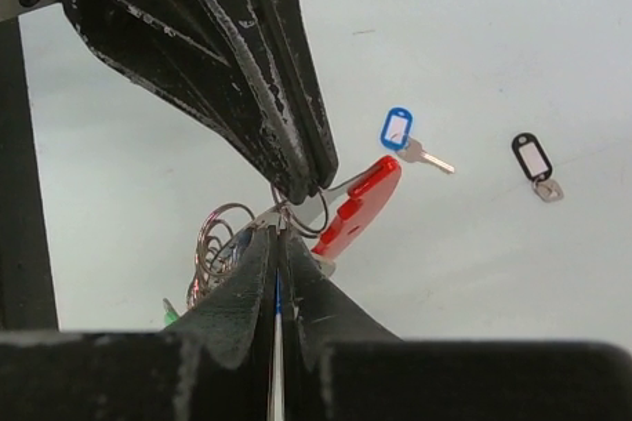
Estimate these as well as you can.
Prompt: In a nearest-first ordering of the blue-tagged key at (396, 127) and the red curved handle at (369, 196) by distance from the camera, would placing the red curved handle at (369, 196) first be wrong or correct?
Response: correct

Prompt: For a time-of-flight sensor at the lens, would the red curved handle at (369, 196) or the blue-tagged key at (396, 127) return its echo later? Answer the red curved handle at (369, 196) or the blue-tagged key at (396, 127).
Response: the blue-tagged key

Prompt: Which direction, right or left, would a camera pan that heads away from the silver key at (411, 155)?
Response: left

